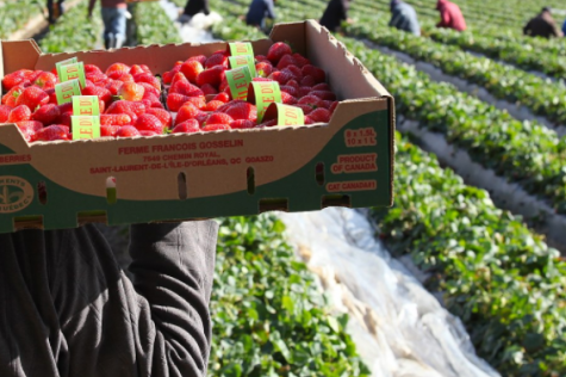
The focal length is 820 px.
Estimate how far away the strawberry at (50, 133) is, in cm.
218.8
